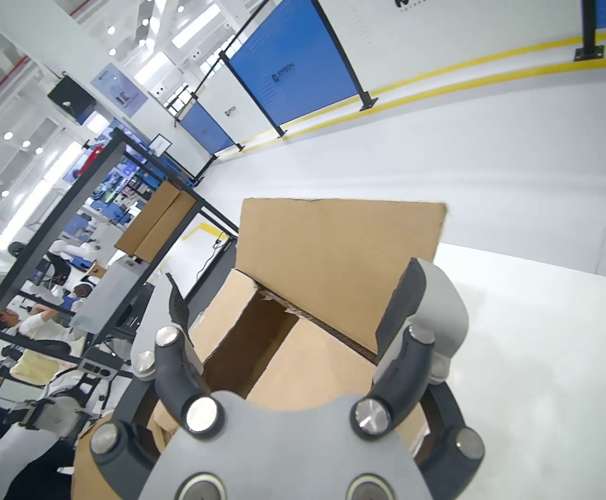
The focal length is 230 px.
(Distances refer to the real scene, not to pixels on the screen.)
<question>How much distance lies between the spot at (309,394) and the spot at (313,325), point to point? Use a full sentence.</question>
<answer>From the spot at (309,394) to the spot at (313,325) it is 61mm.</answer>
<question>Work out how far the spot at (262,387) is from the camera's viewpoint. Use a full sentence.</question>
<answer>The distance from the camera to the spot at (262,387) comes out to 232mm.</answer>
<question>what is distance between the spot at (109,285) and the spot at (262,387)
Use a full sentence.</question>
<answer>The estimated distance from the spot at (262,387) to the spot at (109,285) is 779mm.</answer>
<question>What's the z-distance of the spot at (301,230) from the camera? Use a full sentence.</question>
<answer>The spot at (301,230) lies at roughly 271mm from the camera.</answer>
